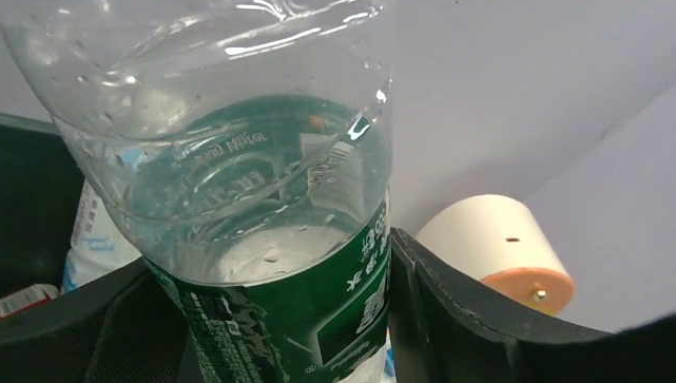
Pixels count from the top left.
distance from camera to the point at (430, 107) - 27in
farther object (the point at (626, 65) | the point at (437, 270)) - the point at (626, 65)
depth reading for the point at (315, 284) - 4in
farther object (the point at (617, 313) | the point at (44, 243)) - the point at (617, 313)
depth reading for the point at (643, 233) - 36in
